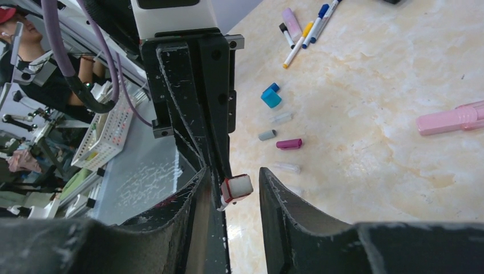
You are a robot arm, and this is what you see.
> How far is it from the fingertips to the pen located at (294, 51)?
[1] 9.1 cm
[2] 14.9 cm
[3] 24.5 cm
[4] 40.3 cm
[4]
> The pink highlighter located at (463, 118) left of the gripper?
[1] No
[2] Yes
[1]
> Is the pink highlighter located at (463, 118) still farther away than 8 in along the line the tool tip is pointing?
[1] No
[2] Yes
[1]
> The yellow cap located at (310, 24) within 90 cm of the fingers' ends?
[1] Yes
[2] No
[1]
